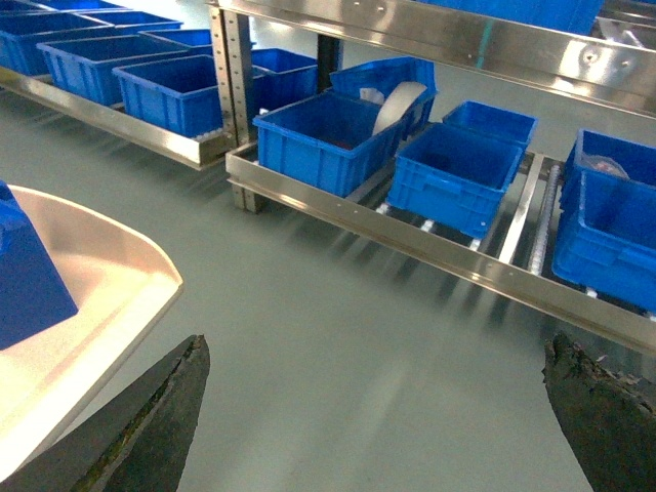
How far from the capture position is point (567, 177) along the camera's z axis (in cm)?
144.5

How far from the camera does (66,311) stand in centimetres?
24.4

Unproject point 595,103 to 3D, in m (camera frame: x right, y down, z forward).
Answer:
(0.476, -0.277, 0.738)

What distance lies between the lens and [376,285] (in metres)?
1.44

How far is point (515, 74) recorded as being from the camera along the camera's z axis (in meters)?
0.77

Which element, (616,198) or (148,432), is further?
(616,198)

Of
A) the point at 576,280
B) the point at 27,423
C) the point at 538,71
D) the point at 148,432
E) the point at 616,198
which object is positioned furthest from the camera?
the point at 616,198

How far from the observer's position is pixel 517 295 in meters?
1.08

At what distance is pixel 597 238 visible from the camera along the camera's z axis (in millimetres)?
968

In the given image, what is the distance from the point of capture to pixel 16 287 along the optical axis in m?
0.22

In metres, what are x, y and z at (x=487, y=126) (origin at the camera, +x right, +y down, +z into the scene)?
(0.653, -0.546, 1.731)

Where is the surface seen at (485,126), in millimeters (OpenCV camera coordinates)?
(647, -549, 1739)

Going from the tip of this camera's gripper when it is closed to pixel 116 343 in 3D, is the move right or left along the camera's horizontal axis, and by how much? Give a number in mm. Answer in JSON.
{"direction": "left", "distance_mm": 135}

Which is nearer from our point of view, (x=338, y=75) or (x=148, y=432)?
(x=148, y=432)

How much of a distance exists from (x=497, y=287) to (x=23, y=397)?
1.07 m

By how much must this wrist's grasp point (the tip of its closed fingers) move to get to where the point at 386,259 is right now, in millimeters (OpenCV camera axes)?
(189, -3, 1433)

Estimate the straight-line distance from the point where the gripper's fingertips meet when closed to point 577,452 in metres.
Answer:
0.05

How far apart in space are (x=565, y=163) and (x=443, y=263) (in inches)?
35.40

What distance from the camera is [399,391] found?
115.7cm

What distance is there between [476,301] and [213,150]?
105.8 cm

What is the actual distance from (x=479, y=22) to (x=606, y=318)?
2.472ft

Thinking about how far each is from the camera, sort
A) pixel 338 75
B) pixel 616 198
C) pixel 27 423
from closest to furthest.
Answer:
pixel 27 423 → pixel 616 198 → pixel 338 75

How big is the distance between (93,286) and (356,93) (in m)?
1.45

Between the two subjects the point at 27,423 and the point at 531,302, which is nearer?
the point at 27,423

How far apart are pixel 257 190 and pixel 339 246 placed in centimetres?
39.7

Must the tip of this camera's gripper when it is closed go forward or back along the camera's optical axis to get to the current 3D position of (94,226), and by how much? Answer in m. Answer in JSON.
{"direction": "forward", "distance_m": 0.170}

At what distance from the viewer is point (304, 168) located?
47.92 inches
